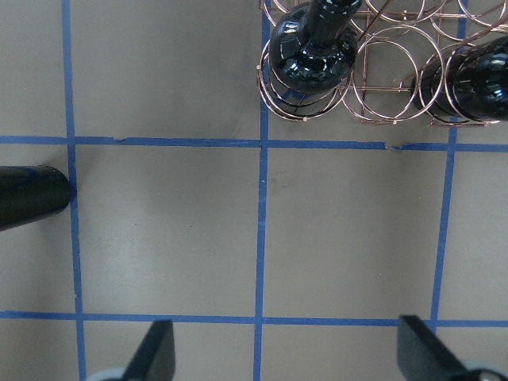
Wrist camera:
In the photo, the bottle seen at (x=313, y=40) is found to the right of the gripper.
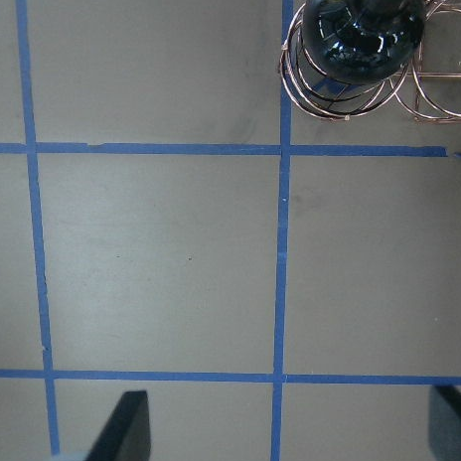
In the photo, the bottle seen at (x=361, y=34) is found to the right of the gripper.
